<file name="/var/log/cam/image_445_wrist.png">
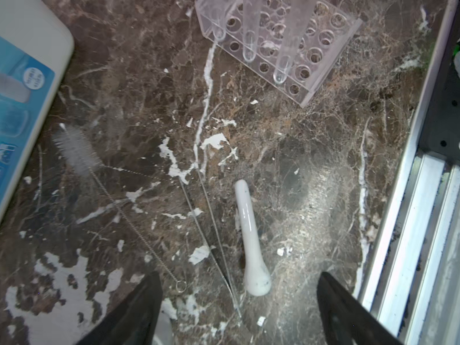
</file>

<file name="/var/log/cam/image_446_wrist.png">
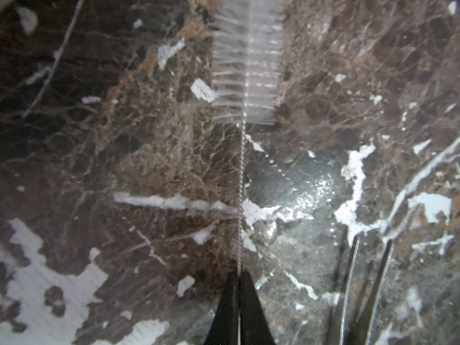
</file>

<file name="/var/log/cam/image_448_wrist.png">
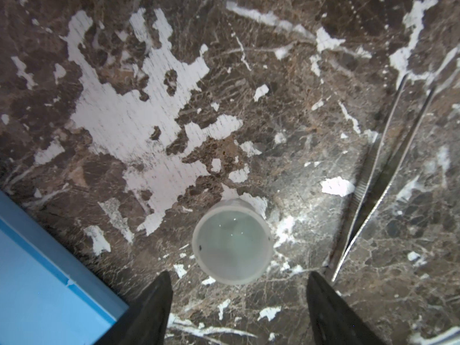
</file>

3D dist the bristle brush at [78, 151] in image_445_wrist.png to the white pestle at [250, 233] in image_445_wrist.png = 20cm
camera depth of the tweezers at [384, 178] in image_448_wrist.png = 13cm
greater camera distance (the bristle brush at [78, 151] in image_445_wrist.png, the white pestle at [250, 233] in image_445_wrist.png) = The bristle brush
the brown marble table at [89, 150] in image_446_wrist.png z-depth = 8cm
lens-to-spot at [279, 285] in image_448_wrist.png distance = 15cm
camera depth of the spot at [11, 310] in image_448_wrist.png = 16cm
